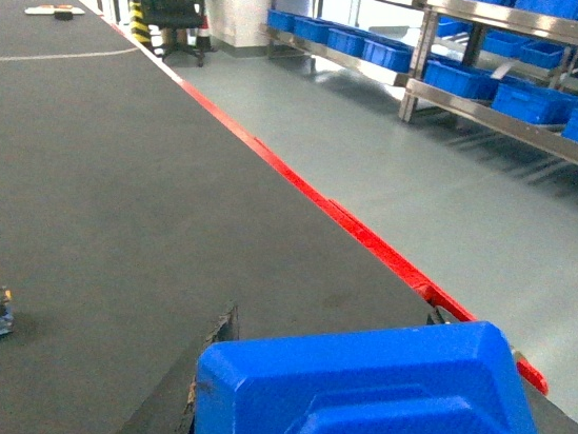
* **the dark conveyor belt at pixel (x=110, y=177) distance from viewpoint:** 70.6 cm
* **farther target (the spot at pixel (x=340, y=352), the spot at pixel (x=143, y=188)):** the spot at pixel (x=143, y=188)
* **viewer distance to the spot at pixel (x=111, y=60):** 124.3 cm
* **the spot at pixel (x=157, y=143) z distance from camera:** 82.7 cm
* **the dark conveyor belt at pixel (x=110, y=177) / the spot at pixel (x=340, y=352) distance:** 71.6 cm
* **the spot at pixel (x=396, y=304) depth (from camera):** 50.4 cm
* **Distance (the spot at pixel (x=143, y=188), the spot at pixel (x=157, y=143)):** 17.2 cm
